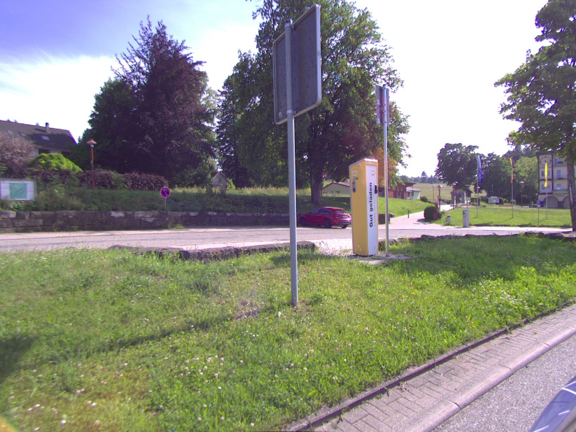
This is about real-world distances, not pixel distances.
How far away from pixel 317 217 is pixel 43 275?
21.8 metres

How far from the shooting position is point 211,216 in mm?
24108

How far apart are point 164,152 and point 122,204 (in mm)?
29926

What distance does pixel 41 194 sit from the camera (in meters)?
15.9

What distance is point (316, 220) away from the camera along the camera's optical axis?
25.6m

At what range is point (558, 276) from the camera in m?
6.87

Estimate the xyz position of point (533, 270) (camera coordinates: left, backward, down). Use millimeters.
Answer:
(-4702, -6880, 999)

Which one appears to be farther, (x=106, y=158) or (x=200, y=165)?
(x=200, y=165)

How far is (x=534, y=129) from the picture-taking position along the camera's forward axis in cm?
1419

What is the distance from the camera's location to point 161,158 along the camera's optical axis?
163ft

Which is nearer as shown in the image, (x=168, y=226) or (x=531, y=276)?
(x=531, y=276)

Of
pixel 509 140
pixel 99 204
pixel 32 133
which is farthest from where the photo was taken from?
pixel 32 133

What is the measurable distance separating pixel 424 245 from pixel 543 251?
124 inches

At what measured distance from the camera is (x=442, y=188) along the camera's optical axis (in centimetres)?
3634

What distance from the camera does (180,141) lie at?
180ft

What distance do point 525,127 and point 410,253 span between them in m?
10.1

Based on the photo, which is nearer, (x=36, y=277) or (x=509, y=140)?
(x=36, y=277)

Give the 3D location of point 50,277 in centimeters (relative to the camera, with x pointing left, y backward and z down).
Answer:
(280, -421, 69)

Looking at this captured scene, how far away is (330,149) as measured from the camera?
103 ft

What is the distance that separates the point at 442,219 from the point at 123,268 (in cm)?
3466

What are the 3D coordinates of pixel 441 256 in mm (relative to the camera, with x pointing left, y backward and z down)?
(-3079, -7212, 793)

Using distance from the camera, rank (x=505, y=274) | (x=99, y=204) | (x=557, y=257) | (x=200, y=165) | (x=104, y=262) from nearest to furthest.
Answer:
(x=104, y=262) → (x=505, y=274) → (x=557, y=257) → (x=99, y=204) → (x=200, y=165)

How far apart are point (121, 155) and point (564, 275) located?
1949 inches
